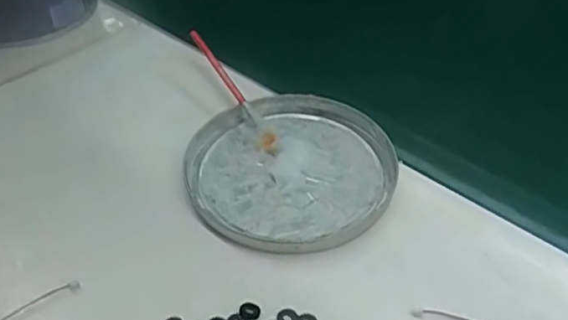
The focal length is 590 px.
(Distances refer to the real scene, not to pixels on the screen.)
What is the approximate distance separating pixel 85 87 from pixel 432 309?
0.28 m

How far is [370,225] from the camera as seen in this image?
343 mm

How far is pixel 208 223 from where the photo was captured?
33.8 cm

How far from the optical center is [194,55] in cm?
45.4

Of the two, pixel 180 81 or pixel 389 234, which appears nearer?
pixel 389 234

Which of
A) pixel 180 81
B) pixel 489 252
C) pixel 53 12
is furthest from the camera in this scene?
pixel 53 12

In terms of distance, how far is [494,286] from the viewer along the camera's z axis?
0.31 m

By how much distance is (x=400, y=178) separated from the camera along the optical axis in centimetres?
36.0

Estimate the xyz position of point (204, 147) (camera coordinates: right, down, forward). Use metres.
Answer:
(-0.052, -0.009, 0.391)

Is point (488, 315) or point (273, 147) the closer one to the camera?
point (488, 315)

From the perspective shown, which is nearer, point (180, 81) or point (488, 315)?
point (488, 315)

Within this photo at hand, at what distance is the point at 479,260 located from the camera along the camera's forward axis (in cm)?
32.3

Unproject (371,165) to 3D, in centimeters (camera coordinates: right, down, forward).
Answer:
(5.7, 0.4, 38.3)

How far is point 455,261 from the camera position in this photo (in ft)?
1.06

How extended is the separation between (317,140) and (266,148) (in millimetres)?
38

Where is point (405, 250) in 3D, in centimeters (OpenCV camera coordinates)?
(6.8, 5.0, 32.9)

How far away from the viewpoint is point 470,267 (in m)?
0.32

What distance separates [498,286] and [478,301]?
15 mm

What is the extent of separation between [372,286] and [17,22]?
1.264ft

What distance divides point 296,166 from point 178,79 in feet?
0.44

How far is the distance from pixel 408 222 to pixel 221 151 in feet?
0.43

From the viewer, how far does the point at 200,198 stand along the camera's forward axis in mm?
353

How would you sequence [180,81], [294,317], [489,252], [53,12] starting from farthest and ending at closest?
1. [53,12]
2. [180,81]
3. [489,252]
4. [294,317]
